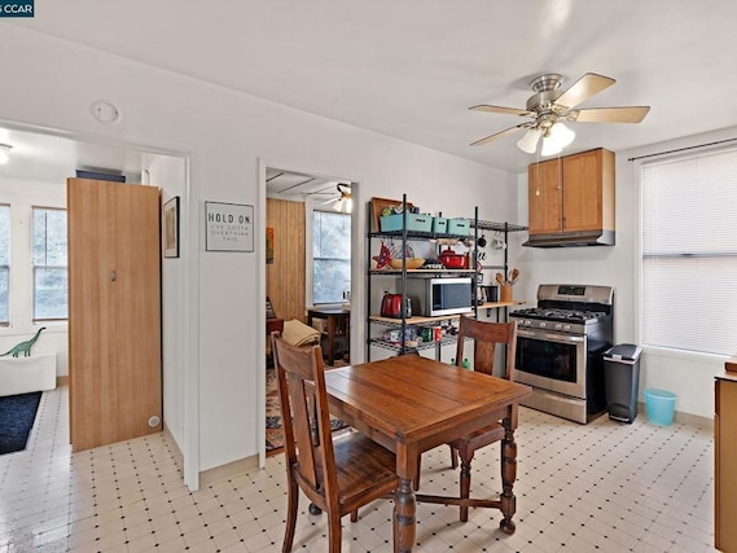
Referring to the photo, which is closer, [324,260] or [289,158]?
[289,158]

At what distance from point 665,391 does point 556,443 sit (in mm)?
1359

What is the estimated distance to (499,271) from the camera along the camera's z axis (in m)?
4.46

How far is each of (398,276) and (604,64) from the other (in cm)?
207

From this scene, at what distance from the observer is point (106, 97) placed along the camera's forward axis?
2153 millimetres

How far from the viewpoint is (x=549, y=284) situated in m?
4.33

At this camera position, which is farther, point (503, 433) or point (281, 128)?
point (281, 128)

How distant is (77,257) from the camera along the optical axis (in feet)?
9.74

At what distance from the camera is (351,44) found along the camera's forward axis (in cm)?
202

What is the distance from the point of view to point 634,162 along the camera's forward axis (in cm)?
365

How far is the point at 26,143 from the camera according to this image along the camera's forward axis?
333 cm

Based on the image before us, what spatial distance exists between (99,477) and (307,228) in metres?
4.14

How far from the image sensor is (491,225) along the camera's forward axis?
411cm

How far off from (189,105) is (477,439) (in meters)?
2.61

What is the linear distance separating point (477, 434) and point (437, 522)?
1.78 feet

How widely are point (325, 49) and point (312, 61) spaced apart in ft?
0.49

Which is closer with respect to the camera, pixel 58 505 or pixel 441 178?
pixel 58 505

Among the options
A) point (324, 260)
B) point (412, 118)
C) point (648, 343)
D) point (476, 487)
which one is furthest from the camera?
point (324, 260)

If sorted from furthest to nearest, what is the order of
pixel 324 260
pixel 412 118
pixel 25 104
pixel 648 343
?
1. pixel 324 260
2. pixel 648 343
3. pixel 412 118
4. pixel 25 104

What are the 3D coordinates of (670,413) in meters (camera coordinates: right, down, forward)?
(2.67, 1.22, 3.29)

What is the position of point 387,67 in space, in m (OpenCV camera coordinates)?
(0.12, -1.23, 2.24)

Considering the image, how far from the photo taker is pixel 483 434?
2.07m

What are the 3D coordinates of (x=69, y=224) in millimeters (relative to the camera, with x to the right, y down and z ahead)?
(-2264, -392, 2955)
